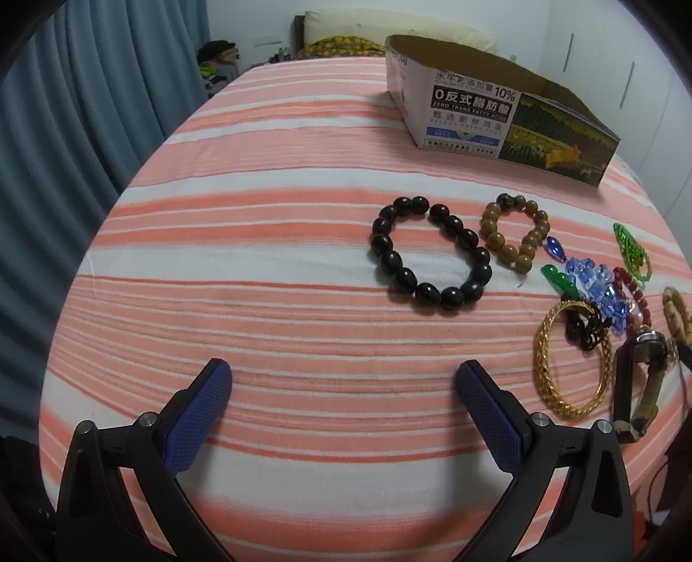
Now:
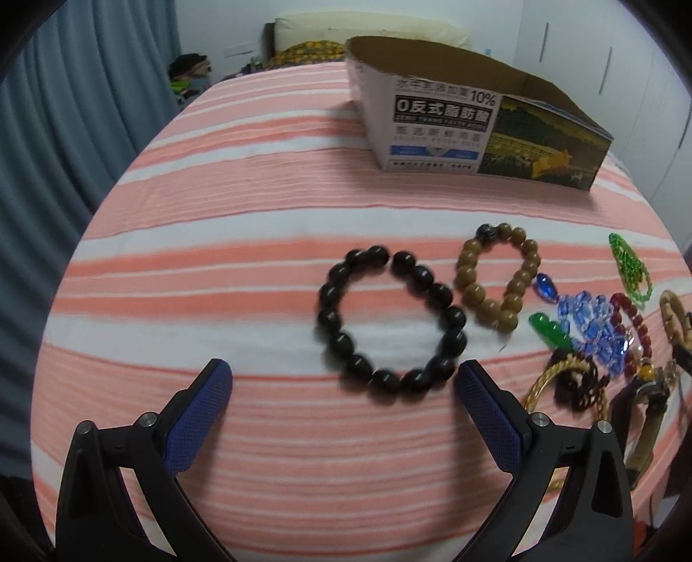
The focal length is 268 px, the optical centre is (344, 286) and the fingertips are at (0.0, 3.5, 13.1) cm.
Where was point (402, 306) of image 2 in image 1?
[438, 244]
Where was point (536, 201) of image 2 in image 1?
[549, 186]
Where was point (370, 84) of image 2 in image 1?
[412, 74]
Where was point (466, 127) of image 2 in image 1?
[490, 117]
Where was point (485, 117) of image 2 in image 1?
[506, 110]
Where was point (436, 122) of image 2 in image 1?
[465, 110]
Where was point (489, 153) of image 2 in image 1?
[508, 142]
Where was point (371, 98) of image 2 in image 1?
[412, 87]
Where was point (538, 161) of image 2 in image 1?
[551, 153]
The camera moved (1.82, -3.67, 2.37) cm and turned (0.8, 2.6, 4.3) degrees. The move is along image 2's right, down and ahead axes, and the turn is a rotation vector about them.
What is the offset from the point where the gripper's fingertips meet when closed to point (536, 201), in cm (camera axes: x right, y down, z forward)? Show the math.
In image 1: (549, 186)
Lens distortion: too large to triangulate
Estimated depth ≈ 18.1 cm
Right of the camera ≈ 16.9 cm
Down from the camera ≈ -7.5 cm
From the fingertips = (right, down, depth) - fingertips = (16.9, -7.5, 18.1) - (0.0, 3.5, 13.1) = (16.9, -11.0, 5.0) cm
Between the fingers? no
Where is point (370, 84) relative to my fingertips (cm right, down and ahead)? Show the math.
In image 1: (412, 74)
Lens distortion: too large to triangulate
Estimated depth ≈ 14.9 cm
Right of the camera ≈ 1.8 cm
Down from the camera ≈ -14.4 cm
From the fingertips = (right, down, depth) - fingertips = (1.8, -14.4, 14.9) - (0.0, 3.5, 13.1) = (1.8, -17.9, 1.8) cm
Between the fingers? no
